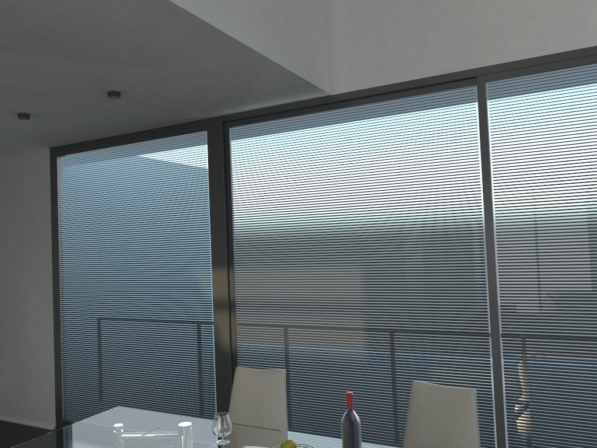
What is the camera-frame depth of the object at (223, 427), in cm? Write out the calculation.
Edges: (222, 412), (222, 447)
Physical size across the line of sight: about 17.2 cm
Apparent size = 447 - 412 = 35 px
Focal length: about 520 px
Depth = focal length * physical size / apparent size = 520 * 17.2 / 35 = 255.5 cm
